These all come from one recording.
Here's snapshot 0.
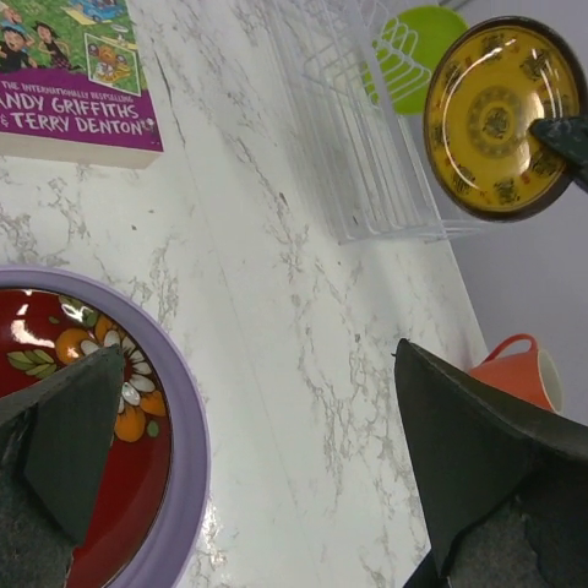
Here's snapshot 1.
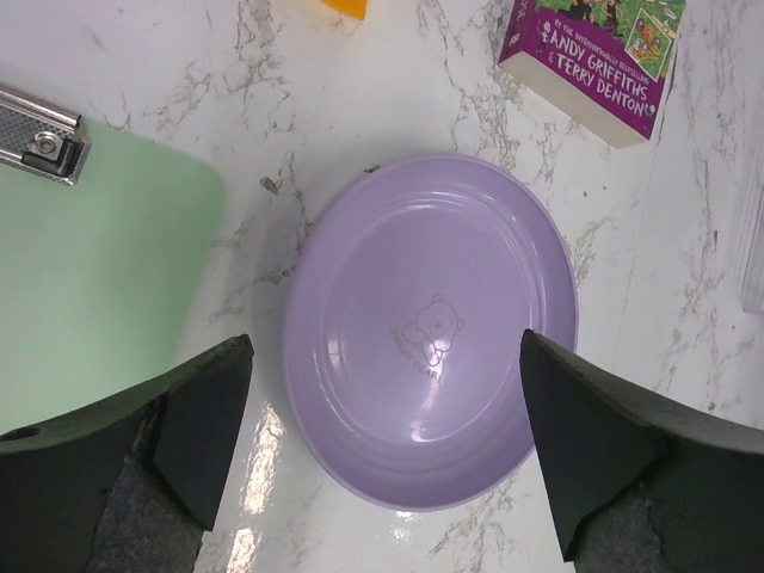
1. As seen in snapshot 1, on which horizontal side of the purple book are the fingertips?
left
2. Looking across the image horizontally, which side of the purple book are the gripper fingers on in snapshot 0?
right
